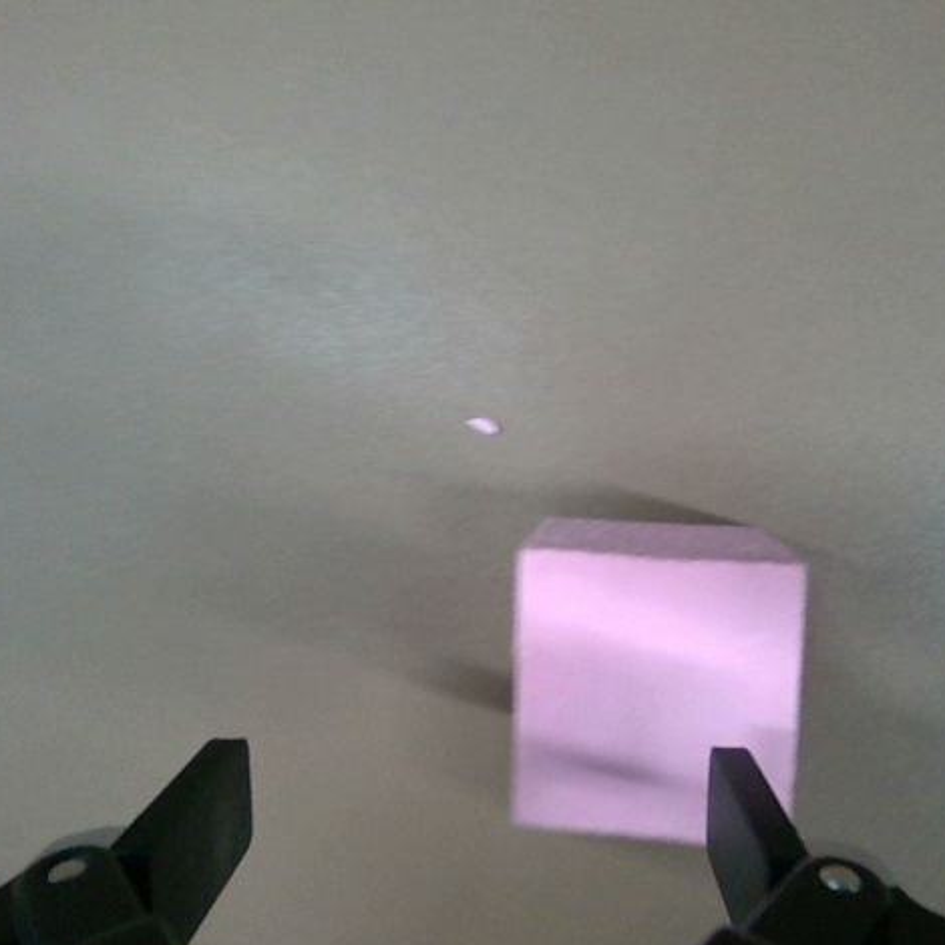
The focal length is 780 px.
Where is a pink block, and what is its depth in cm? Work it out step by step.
Pixel: (658, 632)
Opposite edges: (515, 675), (798, 687)
Size in the image = √((798 − 515)² + (687 − 675)²) = 283 px
Real size ≈ 5.9 cm
Depth = focal length × real size ÷ size in the image = 780 × 5.9 ÷ 283 = 16.3 cm
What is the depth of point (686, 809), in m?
0.17
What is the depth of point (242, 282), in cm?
23.1
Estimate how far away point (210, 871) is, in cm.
13.2
